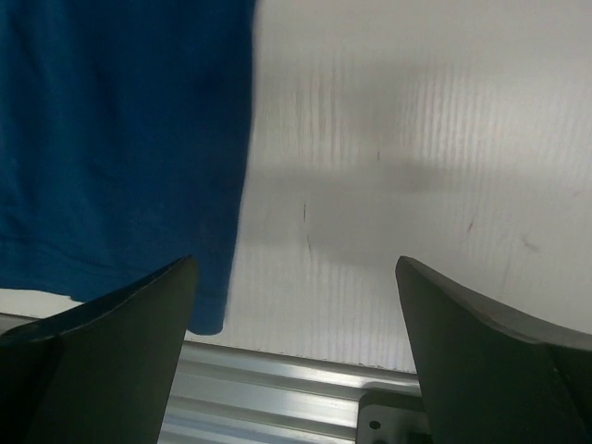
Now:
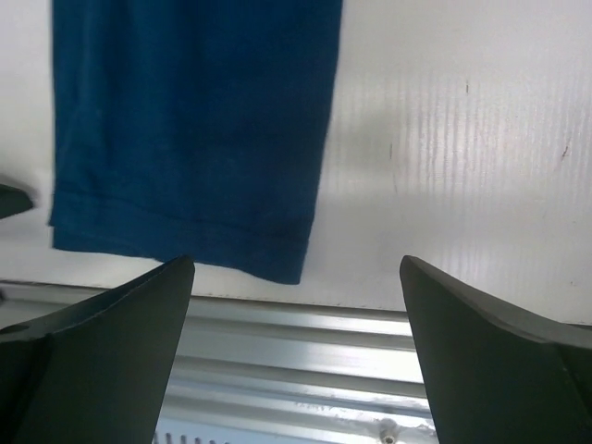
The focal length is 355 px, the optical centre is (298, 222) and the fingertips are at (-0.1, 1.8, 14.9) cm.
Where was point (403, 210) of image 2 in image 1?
[316, 268]
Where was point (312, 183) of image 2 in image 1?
[230, 239]
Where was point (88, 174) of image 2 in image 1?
[9, 220]
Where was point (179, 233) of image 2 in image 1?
[104, 278]
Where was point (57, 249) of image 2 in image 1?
out of view
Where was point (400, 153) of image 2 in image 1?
[313, 213]
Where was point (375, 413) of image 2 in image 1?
out of view
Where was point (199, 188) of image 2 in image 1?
[122, 237]
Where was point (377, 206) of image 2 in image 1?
[292, 263]
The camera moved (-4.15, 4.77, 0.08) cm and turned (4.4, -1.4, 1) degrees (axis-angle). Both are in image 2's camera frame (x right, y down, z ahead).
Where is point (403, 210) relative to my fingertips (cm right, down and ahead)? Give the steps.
Match in image 1: (316, 268)
Lens distortion: small
With the camera's turn undone = (316, 268) rotated by (-4.4, 1.4, -1) degrees = (326, 296)
Parallax in y = 296 − 210 = 86 px
Pixels from centre = 296 − 222 = 74 px
Depth = (focal length × move down − pixels from centre × move ahead) / parallax = (355 × 4.77 − 74 × 0.08) / 86 = (1693.35 − 5.92) / 86 = 1687.43 / 86 = 19.6 cm
Right of the camera = (x − centre x) × depth / focal length = (403 − 298) × 19.6 / 355 = 5.8 cm
Down from the camera = (y − centre y) × depth / focal length = (210 − 222) × 19.6 / 355 = -0.7 cm
Offset = (right, down, depth) − fingertips = (5.8, -0.7, 19.6) − (-0.1, 1.8, 14.9) = (5.9, -2.5, 4.7) cm
Would closing now pinch that exact spot? no
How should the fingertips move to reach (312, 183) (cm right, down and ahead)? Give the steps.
Match in image 1: (230, 239)
Lens distortion: small
With the camera's turn undone = (230, 239) rotated by (-4.4, 1.4, -1) degrees = (239, 267)
Parallax in y = 267 − 183 = 84 px
Pixels from centre = 267 − 222 = 45 px
Depth = (focal length × move down − pixels from centre × move ahead) / parallax = (355 × 4.77 − 45 × 0.08) / 84 = (1693.35 − 3.6) / 84 = 1689.75 / 84 = 20.1 cm
Right of the camera = (x − centre x) × depth / focal length = (312 − 298) × 20.1 / 355 = 0.8 cm
Down from the camera = (y − centre y) × depth / focal length = (183 − 222) × 20.1 / 355 = -2.2 cm
Offset = (right, down, depth) − fingertips = (0.8, -2.2, 20.1) − (-0.1, 1.8, 14.9) = (0.9, -4.0, 5.2) cm
Would closing now pinch that exact spot? no
